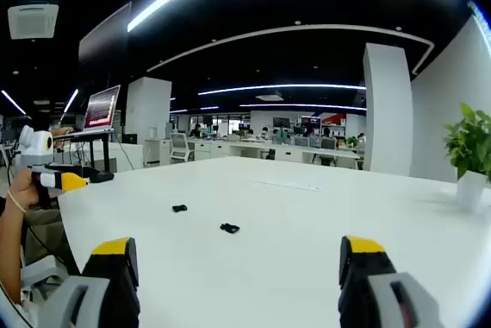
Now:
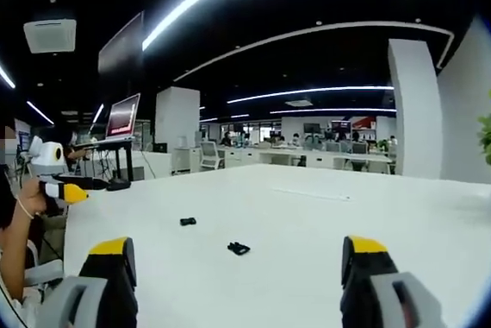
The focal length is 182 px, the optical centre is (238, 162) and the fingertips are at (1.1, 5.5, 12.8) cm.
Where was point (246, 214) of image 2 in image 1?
[231, 202]
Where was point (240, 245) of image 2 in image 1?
[233, 226]
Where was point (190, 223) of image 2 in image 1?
[182, 209]
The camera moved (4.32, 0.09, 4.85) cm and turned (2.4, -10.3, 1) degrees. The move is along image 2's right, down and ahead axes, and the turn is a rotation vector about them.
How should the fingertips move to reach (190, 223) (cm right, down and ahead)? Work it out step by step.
Same point in image 1: (182, 209)
Lens distortion: small
With the camera's turn undone = (182, 209) rotated by (-2.4, 10.3, -1) degrees = (217, 216)
Disparity in x = 217 - 190 = 27 px
Pixels from centre = 217 - 238 = -21 px
Depth = (focal length × move right - pixels from centre × move ahead) / disparity = (182 × 4.32 - (-21) × 4.85) / 27 = (786.24 - (-101.85)) / 27 = 888.09 / 27 = 32.9 cm
Right of the camera ≈ -9.3 cm
Down from the camera ≈ 11.7 cm
From the fingertips = (right, down, depth) - fingertips = (-9.3, 11.7, 32.9) - (1.1, 5.5, 12.8) = (-10.4, 6.2, 20.1) cm
Would closing now pinch that exact spot? no
